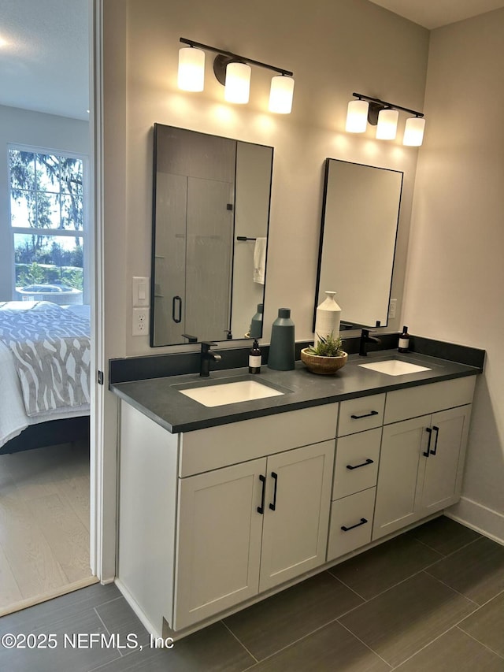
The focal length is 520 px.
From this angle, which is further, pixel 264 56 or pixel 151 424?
pixel 264 56

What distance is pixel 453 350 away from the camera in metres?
2.79

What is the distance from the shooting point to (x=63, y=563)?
7.49 feet

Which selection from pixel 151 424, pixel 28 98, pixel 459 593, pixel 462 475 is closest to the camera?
pixel 151 424

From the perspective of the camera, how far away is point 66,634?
6.13 ft

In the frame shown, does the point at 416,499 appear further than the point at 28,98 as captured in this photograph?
No

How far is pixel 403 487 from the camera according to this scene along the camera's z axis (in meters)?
2.46

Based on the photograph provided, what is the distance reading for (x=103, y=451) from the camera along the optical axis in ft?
6.79

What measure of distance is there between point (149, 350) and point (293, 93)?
1324 millimetres

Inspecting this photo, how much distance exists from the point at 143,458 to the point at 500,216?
2.05 meters

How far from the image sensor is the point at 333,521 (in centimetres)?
218

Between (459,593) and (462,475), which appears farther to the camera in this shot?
(462,475)

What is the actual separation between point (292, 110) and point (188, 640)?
2.23m

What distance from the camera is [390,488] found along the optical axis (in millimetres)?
2398

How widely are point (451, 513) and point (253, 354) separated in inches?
60.0

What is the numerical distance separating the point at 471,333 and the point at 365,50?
1537 mm

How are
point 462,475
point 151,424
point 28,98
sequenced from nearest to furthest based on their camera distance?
point 151,424 < point 462,475 < point 28,98

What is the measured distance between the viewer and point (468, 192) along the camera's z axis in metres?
2.69

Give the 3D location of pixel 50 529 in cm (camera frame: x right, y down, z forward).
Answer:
(-100, 95, 255)

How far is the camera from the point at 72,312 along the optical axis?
424cm

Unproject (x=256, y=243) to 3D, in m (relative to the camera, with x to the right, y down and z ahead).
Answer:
(0.02, -0.42, 2.35)

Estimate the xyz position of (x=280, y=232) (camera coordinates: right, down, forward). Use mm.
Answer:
(136, -488, 2439)

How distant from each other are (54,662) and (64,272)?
4807 millimetres
